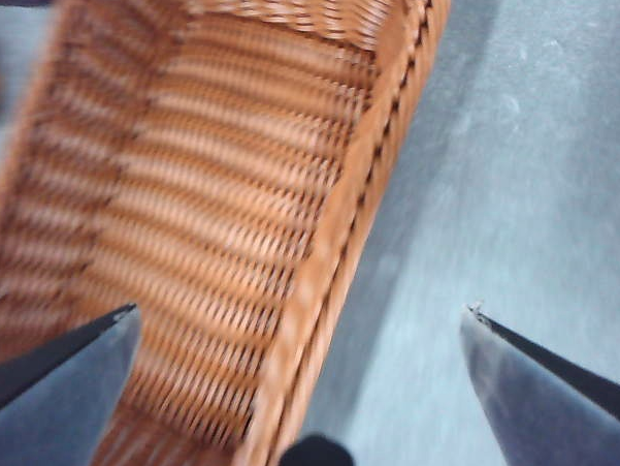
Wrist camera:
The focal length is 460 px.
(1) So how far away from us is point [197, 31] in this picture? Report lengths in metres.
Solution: Roughly 0.276 m.
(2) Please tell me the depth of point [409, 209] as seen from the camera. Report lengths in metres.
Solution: Roughly 0.248 m.
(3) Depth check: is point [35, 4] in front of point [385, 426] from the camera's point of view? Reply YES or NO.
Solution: NO.
